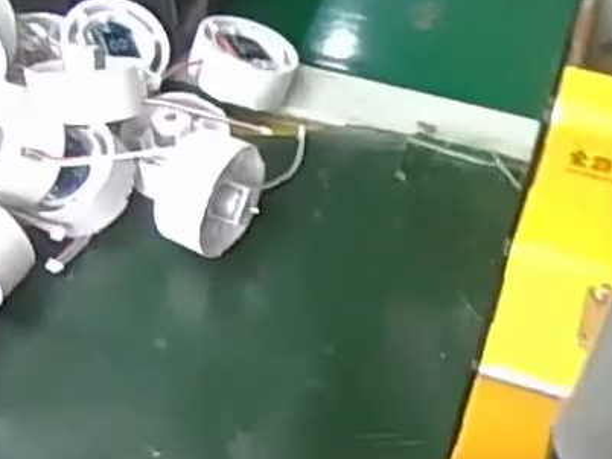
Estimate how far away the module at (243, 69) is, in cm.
48.7
